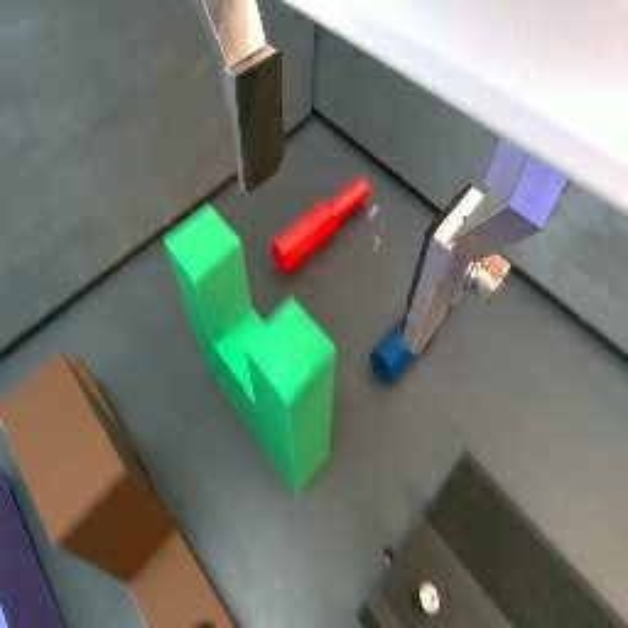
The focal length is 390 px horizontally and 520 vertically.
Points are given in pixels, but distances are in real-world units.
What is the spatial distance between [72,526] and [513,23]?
0.567 feet

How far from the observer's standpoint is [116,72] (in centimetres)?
31.3

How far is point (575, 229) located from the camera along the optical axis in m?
0.288

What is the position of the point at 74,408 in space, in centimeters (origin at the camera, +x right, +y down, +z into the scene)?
(-9.8, 2.9, 16.1)

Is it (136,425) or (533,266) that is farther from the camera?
(533,266)

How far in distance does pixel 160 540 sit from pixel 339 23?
19.6 centimetres

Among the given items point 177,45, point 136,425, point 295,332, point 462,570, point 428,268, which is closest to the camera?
point 428,268

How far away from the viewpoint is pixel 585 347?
28.6cm

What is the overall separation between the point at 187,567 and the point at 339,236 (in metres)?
0.227

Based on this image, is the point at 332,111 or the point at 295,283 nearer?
the point at 295,283

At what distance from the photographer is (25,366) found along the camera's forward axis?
0.942ft

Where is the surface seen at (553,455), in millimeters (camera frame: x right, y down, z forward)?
(162, 68, 250)

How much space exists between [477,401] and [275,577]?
6.33 inches

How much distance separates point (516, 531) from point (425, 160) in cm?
24.4

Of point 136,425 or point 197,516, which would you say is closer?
point 197,516

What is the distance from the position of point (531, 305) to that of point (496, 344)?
4.5 centimetres

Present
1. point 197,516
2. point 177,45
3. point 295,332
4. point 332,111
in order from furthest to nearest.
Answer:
point 332,111 → point 177,45 → point 197,516 → point 295,332

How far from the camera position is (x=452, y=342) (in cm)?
29.0

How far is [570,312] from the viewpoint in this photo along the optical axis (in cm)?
29.6

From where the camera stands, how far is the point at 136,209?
1.074 ft

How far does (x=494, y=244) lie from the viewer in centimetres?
9.8

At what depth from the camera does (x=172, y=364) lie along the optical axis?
28.6 centimetres

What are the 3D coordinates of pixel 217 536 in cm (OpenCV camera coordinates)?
(-5.4, 10.0, 23.2)
